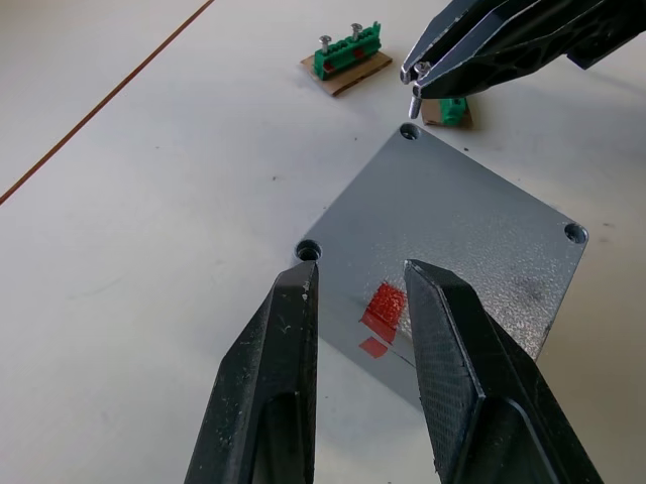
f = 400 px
[request] The spot at (535, 243) is it farther from camera than the spot at (167, 155)? Return JSON.
[reply] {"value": false}
[request] Nearer to camera: the spot at (475, 170), or the spot at (338, 88)? Return JSON.
[reply] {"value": "spot at (475, 170)"}
[request] How far does the spot at (569, 229) lie from the point of view of this shot? [cm] Return JSON.
[reply] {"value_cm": 13}
